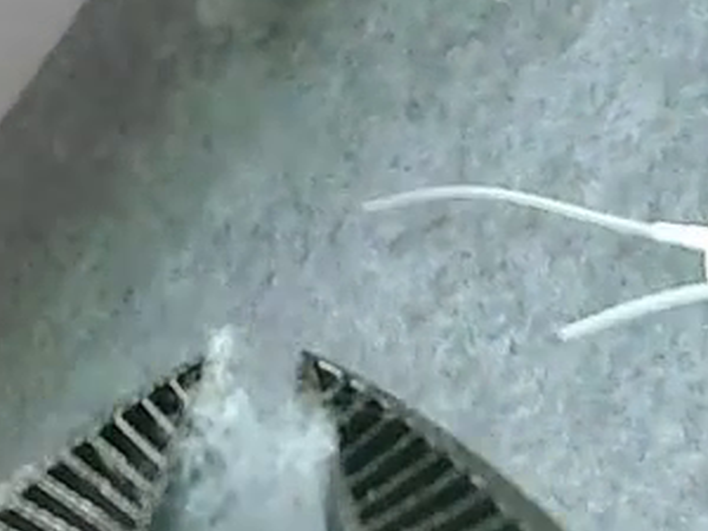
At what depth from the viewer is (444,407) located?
28.8 centimetres

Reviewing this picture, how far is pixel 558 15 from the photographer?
296 mm

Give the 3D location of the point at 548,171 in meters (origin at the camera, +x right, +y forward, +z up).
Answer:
(0.051, 0.285, 0.025)

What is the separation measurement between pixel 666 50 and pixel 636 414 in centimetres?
9.0

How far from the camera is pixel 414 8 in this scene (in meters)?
0.334

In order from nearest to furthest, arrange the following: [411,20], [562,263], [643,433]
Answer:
[643,433] → [562,263] → [411,20]

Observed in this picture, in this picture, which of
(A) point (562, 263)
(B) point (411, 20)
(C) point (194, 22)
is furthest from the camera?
(C) point (194, 22)

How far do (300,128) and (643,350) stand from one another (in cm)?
14.5

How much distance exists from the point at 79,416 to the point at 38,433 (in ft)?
0.087

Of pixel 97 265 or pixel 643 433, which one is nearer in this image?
pixel 643 433

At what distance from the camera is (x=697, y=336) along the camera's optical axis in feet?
0.813

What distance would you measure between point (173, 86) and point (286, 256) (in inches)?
4.24

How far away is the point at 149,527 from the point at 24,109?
0.421 metres

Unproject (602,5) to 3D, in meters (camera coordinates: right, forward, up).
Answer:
(0.066, 0.287, 0.069)

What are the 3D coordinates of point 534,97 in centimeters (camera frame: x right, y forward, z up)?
(4.9, 29.4, 4.6)

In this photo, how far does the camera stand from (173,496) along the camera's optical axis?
10.5 cm

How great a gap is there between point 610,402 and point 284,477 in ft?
0.527

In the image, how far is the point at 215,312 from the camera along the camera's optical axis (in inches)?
14.14

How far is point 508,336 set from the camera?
11.04 inches

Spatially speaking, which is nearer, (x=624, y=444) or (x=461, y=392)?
(x=624, y=444)

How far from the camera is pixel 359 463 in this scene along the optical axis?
0.369 feet

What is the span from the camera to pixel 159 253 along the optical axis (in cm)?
38.9
